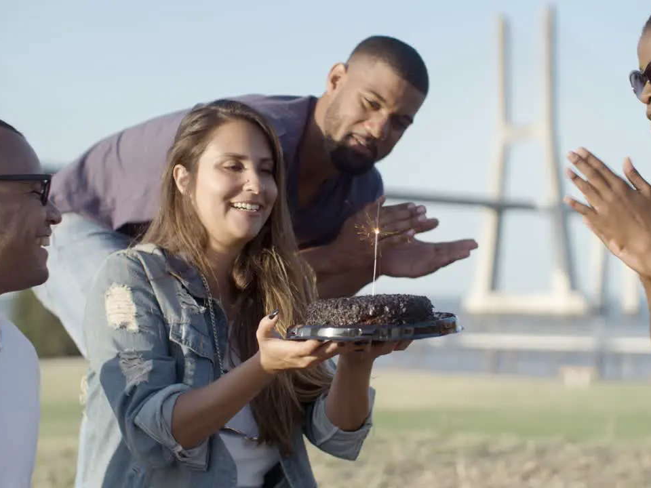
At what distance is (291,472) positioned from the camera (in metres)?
2.62

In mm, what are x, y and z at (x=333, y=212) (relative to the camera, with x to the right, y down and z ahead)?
(32, -119, 3848)

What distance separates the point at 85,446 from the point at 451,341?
20.8 m

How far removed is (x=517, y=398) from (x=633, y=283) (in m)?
22.8

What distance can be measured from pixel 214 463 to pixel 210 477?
0.11 feet

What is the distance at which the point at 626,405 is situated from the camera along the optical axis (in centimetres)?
871

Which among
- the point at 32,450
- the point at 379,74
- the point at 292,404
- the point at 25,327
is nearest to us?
the point at 32,450

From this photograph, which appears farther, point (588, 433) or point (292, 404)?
point (588, 433)

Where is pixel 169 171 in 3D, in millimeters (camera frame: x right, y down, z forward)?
(-421, -195, 2762)

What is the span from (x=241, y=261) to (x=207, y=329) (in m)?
0.28

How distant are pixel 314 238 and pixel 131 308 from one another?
1.42 metres

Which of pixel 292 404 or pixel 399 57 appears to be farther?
pixel 399 57

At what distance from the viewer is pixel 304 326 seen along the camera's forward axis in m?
2.17

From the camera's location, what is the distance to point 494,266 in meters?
27.5

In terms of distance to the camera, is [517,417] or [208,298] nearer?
[208,298]

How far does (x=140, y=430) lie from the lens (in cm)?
238

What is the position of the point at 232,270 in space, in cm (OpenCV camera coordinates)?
(-25, 7, 276)

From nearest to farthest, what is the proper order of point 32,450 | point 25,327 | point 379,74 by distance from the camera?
point 32,450 → point 379,74 → point 25,327

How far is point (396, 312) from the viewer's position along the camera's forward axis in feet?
7.28

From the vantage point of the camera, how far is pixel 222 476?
2456 millimetres

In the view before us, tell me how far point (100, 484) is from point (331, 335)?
907 mm

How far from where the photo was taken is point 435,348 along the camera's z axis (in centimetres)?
2532

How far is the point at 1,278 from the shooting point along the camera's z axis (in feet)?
7.19
